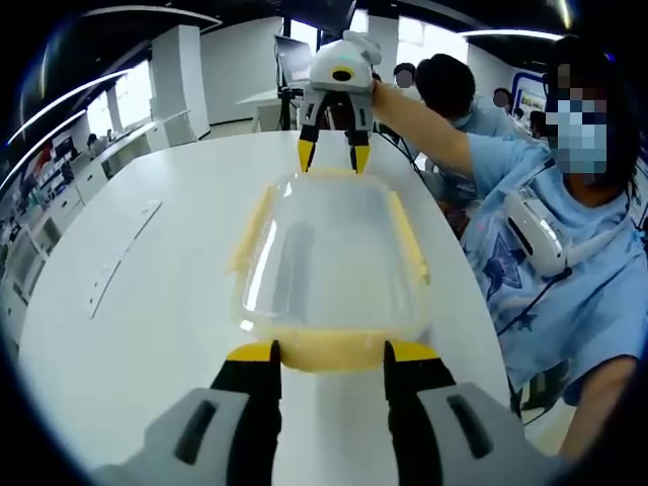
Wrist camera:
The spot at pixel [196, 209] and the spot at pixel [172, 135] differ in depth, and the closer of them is the spot at pixel [196, 209].
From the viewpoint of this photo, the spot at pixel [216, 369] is 16 cm away.
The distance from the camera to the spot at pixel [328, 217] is 28 cm.
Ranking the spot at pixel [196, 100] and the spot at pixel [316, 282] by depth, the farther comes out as the spot at pixel [196, 100].
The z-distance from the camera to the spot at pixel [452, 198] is 82 cm.
